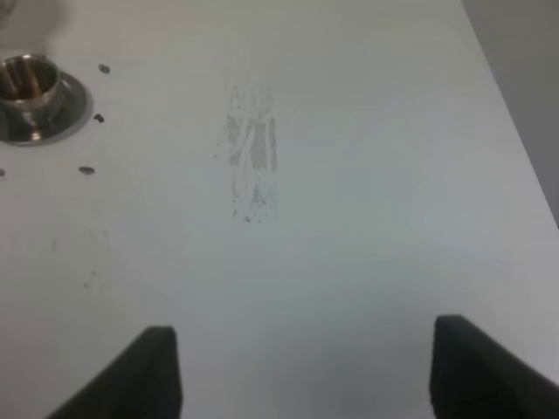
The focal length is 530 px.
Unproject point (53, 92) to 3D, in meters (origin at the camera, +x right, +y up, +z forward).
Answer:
(-0.192, 0.100, 0.453)

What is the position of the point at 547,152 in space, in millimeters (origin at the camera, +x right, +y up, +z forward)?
(257, 57, 520)

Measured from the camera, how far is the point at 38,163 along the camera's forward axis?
444 millimetres

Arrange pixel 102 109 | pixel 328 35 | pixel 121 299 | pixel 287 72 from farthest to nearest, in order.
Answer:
pixel 328 35, pixel 287 72, pixel 102 109, pixel 121 299

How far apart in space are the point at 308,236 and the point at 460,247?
124 millimetres

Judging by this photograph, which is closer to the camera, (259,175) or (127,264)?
(127,264)

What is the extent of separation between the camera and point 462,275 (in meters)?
0.419

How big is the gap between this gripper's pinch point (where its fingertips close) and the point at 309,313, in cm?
27.0

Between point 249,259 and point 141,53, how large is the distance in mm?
262

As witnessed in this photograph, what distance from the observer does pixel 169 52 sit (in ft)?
1.784

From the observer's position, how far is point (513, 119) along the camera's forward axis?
0.542 meters

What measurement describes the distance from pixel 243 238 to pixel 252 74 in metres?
0.199

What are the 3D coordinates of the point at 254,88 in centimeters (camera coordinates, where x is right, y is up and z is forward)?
(-2.6, 12.1, 52.6)

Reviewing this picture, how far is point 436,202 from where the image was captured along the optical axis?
460 millimetres

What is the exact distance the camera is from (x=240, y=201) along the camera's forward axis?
1.448 feet

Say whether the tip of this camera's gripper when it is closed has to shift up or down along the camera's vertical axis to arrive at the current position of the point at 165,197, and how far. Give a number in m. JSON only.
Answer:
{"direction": "up", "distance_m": 0.041}

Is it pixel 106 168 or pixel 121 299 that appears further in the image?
pixel 106 168

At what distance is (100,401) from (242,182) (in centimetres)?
37.2

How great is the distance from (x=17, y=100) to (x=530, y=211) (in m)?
0.438

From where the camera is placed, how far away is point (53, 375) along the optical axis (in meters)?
0.342

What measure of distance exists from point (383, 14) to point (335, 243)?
1.084 ft

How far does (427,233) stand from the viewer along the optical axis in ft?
1.442

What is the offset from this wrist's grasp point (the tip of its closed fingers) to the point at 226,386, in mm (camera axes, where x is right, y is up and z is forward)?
(-38, -85, 229)

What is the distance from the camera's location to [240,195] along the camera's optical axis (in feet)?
1.461

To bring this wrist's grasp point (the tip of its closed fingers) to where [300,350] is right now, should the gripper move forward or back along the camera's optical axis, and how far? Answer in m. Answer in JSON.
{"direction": "forward", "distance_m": 0.249}

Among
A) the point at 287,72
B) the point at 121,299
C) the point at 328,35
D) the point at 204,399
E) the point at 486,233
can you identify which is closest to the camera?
the point at 204,399
